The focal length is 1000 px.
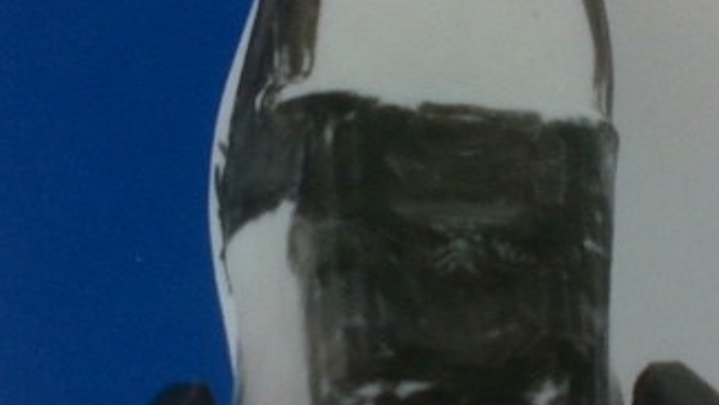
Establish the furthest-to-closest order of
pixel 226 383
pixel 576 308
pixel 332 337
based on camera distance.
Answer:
pixel 226 383 → pixel 576 308 → pixel 332 337

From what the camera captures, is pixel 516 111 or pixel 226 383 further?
pixel 226 383

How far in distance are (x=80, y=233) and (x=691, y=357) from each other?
0.435ft

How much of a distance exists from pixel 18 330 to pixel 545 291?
124 millimetres

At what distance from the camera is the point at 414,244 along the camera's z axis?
98 millimetres

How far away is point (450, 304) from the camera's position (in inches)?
3.78

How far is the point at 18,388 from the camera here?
0.635 feet

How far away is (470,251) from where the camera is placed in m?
0.098

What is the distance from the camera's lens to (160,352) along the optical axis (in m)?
0.197

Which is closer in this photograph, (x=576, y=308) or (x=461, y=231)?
(x=461, y=231)

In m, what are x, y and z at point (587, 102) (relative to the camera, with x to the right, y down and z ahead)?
(0.041, -0.018, 0.177)

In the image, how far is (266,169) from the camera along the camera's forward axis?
108 mm

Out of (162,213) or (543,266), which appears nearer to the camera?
(543,266)

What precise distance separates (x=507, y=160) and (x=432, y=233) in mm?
12

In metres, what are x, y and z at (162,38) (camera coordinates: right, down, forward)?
(-0.036, -0.030, 0.185)

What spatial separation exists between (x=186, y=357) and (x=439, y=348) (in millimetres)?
113

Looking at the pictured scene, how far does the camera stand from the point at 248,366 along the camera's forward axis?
0.105 m

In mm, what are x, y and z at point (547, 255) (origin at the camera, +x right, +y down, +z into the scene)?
(19, 5, 101)

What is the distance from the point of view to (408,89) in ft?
0.340

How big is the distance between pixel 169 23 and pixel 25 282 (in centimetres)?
5.5

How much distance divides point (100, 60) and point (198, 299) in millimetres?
49

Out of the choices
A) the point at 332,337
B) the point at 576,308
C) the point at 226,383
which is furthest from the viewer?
the point at 226,383

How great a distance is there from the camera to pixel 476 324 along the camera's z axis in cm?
9.6
